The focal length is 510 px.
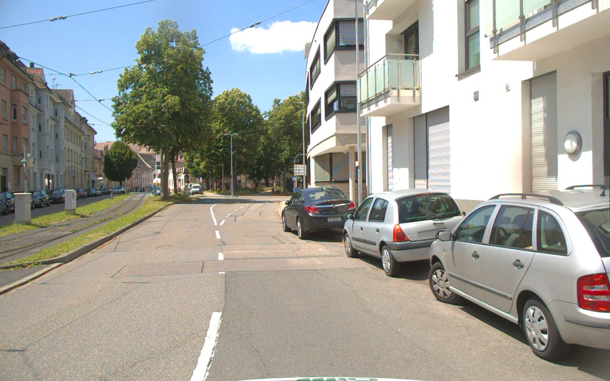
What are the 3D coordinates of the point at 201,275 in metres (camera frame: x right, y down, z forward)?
(-1.94, 1.50, 9.16)

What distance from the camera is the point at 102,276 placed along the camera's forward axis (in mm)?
9711

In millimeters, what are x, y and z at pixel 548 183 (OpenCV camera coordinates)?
(4670, -68, 10062)

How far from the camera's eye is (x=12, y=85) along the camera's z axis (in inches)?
2076

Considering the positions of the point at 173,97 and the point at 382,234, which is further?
the point at 173,97

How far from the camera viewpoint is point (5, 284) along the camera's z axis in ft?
29.7

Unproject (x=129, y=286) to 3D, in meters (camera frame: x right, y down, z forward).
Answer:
(-2.98, 1.56, 8.45)

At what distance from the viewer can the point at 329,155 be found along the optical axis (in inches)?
1272

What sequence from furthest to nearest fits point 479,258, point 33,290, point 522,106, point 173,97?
1. point 173,97
2. point 522,106
3. point 33,290
4. point 479,258

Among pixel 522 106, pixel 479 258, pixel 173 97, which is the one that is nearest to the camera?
pixel 479 258

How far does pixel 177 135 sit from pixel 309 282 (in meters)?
44.6

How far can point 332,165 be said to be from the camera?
31987 mm

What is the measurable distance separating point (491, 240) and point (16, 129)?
56866 millimetres

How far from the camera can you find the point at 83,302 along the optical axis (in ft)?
23.8

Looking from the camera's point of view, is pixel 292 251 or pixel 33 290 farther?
pixel 292 251

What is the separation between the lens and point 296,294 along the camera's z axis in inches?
301

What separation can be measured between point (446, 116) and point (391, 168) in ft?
15.1

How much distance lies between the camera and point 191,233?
1852 centimetres

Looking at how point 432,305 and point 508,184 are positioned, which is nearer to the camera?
point 432,305

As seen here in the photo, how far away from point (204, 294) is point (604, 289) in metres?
5.28

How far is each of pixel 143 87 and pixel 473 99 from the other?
46581 mm

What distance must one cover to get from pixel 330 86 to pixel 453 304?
2130 centimetres

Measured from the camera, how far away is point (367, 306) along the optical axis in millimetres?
6906
